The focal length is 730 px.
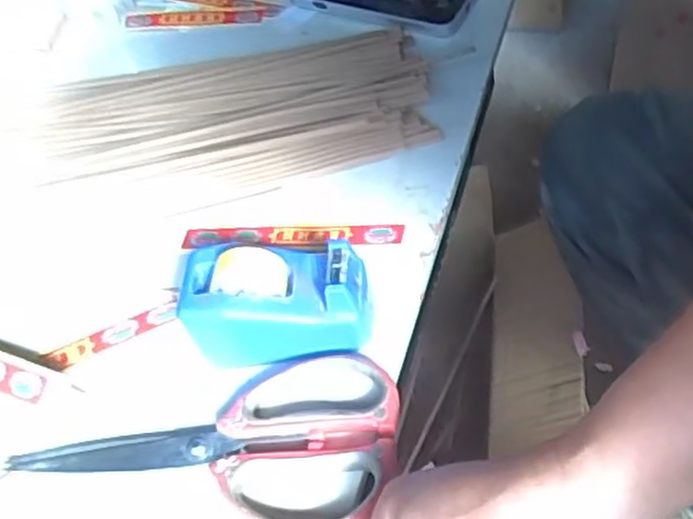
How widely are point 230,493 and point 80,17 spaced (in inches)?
18.78

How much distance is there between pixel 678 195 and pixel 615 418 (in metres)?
0.208

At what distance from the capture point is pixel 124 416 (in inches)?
17.75

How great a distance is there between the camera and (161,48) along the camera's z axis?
703mm

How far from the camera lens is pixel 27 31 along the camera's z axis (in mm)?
711

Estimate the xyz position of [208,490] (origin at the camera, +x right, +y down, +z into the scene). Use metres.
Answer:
(-0.065, 0.119, 0.398)

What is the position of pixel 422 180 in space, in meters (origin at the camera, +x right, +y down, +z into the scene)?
(0.057, -0.055, 0.514)

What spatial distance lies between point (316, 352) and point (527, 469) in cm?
17.5

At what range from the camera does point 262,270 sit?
1.425 ft

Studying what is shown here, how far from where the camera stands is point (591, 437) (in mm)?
290

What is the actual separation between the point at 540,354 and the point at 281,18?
0.368m

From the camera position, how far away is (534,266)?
2.136 ft

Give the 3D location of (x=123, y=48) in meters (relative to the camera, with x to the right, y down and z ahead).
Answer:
(-0.182, -0.183, 0.708)

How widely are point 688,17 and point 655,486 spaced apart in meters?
1.200

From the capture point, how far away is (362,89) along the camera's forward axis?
549 millimetres

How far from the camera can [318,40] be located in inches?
24.88

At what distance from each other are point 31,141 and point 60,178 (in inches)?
1.87

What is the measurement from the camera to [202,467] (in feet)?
1.328
